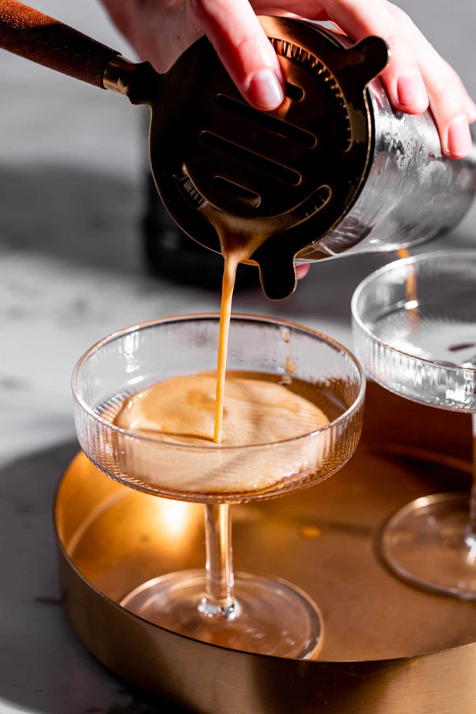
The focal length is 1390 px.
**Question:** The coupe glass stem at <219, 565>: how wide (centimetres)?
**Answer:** 1.0 cm

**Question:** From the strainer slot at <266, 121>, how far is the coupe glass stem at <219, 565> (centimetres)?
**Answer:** 18.0 cm

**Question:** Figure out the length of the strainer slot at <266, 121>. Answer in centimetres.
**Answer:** 3.9 cm

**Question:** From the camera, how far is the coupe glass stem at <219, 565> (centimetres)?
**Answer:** 55.5 cm

